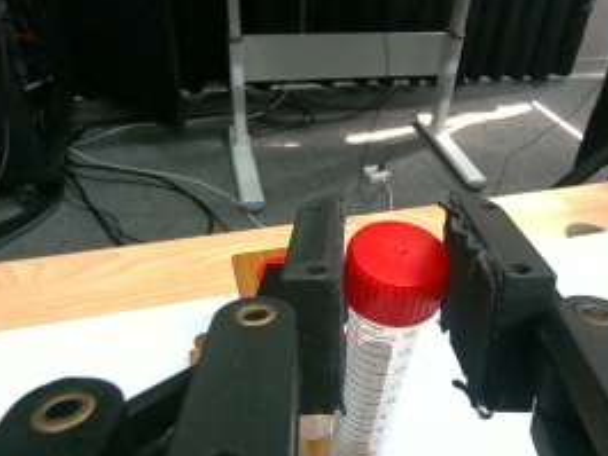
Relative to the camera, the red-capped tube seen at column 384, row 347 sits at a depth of 97 millimeters.
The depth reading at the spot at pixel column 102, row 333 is 341 millimeters.
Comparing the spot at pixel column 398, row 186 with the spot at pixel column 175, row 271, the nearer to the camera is the spot at pixel column 175, row 271.
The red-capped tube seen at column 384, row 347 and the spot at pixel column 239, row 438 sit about 51 millimeters from each other.
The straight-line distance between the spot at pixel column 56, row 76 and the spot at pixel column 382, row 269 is 1853 millimeters.
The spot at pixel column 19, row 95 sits 1251 millimeters from the camera.
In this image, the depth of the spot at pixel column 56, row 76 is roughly 1678 millimeters.
